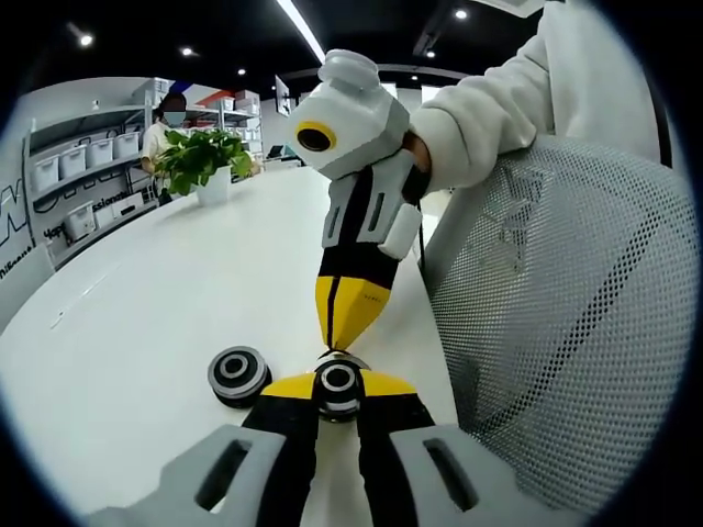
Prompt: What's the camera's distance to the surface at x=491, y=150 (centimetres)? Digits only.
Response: 17.0

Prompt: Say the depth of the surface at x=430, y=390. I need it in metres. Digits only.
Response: 0.130

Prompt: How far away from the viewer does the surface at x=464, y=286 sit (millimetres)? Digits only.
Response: 223

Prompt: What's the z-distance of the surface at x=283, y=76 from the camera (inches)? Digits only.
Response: 144.8

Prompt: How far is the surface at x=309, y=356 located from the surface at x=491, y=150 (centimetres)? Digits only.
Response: 24.4

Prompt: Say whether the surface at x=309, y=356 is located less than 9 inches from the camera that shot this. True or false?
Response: True.

